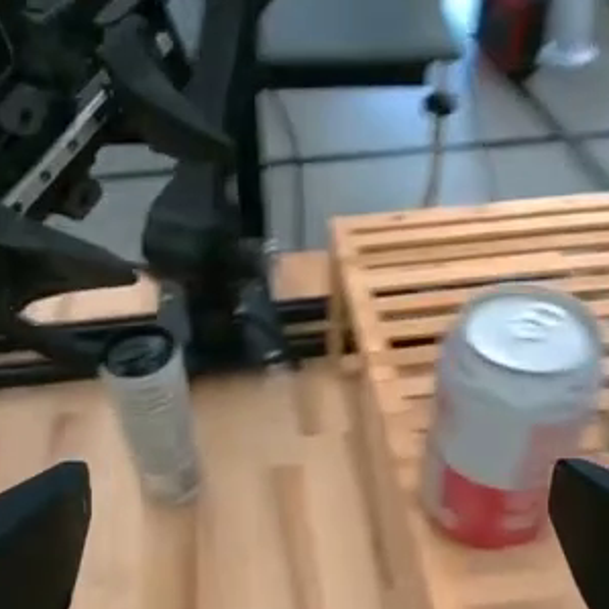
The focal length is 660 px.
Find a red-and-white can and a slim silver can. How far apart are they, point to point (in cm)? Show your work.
Red-and-white can: at (506, 416), depth ≈ 25.2 cm
Slim silver can: at (153, 410), depth ≈ 46.5 cm
Difference across the image ≈ 17.2 cm
Depth difference = 46.5 - 25.2 = 21.3 cm
Distance = sqrt(difference across the image^2 + depth difference^2) = sqrt(17.2^2 + 21.3^2) = 27.4 cm
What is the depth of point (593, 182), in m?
2.368
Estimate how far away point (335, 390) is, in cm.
63.2
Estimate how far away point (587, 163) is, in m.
2.462
